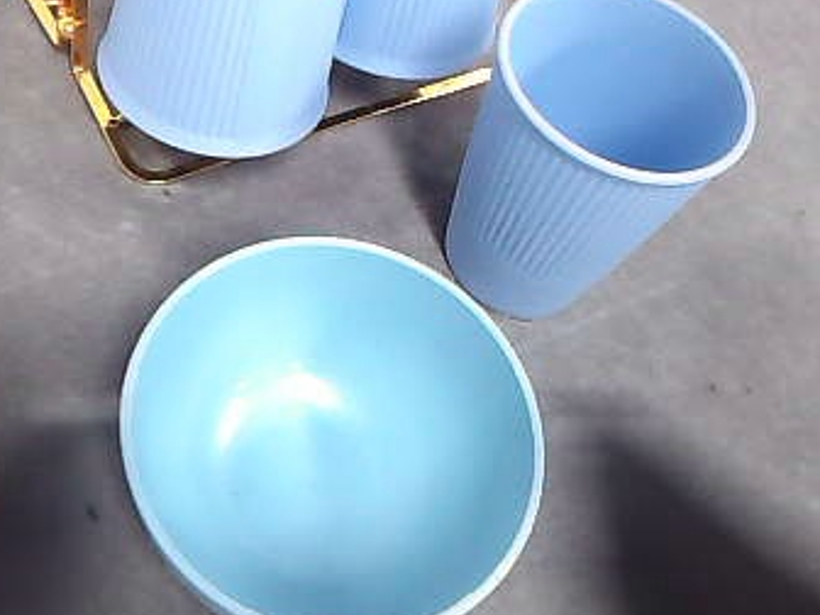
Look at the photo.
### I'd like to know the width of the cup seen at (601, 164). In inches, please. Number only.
3.0

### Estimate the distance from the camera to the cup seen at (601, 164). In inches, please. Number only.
12.7

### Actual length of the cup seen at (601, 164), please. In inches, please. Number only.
4.7

